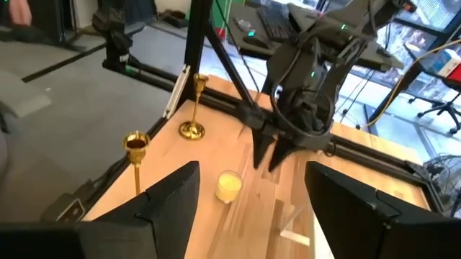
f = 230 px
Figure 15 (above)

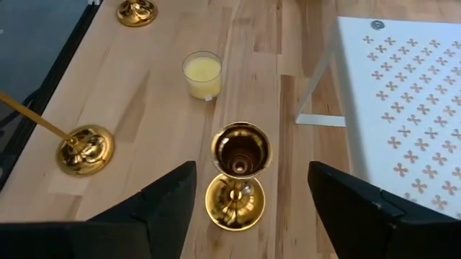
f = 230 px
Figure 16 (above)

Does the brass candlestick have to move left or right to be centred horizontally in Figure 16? Right
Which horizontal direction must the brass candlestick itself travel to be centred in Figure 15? Right
